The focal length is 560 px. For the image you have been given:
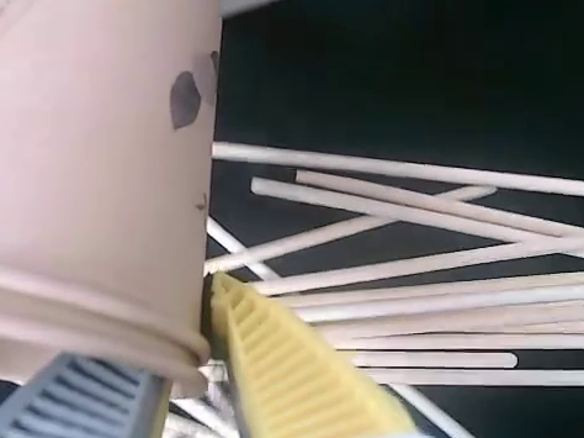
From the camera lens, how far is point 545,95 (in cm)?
24.6

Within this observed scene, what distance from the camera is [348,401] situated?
93mm

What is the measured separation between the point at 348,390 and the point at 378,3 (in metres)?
0.21

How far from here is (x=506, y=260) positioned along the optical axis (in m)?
0.24

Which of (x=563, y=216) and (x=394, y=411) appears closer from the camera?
(x=394, y=411)

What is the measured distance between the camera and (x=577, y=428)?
223 millimetres

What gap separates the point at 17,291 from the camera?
7.8 centimetres

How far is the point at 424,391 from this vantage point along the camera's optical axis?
0.752ft

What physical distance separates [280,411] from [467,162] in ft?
0.59

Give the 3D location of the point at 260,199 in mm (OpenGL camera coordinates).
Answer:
(-14, 9, -247)

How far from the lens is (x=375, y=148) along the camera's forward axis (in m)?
0.25

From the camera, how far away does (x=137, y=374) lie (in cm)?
9.6

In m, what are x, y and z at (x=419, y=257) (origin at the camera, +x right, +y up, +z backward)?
(0.053, -0.016, -0.238)

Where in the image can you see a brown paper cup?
(59,148)

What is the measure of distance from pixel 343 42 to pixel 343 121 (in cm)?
3.7

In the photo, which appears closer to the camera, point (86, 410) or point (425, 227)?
point (86, 410)

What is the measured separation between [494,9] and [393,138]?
0.07 metres
